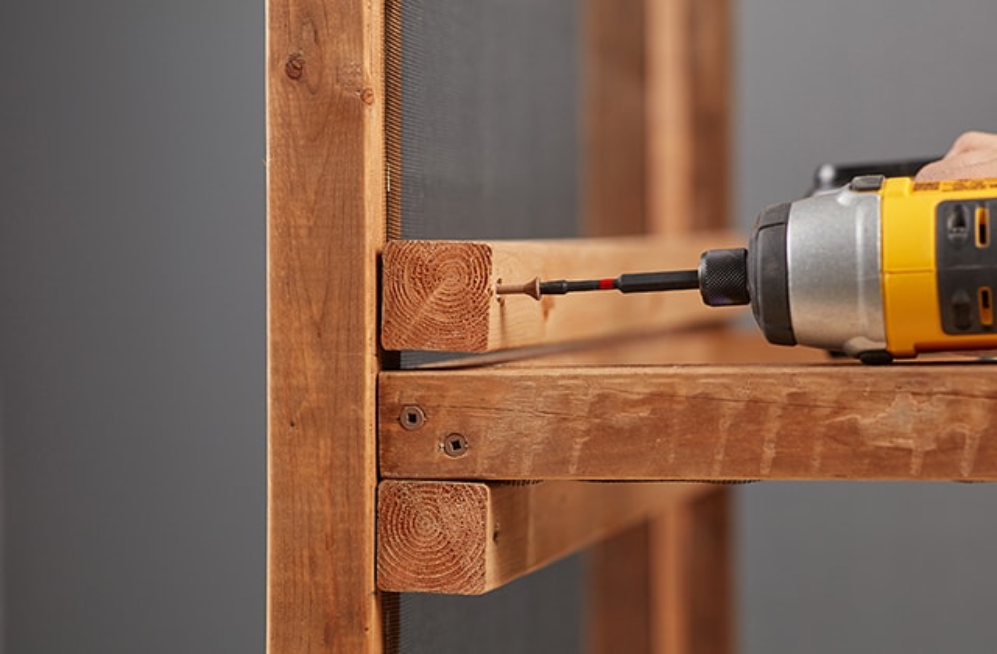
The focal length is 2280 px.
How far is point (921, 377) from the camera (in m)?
0.753
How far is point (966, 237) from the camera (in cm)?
74.2
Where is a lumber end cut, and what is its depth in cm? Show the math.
Location: (432, 537)
Endpoints: (380, 483), (483, 592)
Apparent span = √((483 − 380)² + (592 − 483)²) = 150 px
True span ≈ 5.2 cm
Depth = focal length × true span / apparent span = 2280 × 5.2 / 150 = 79.0 cm
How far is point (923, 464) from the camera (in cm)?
75.5
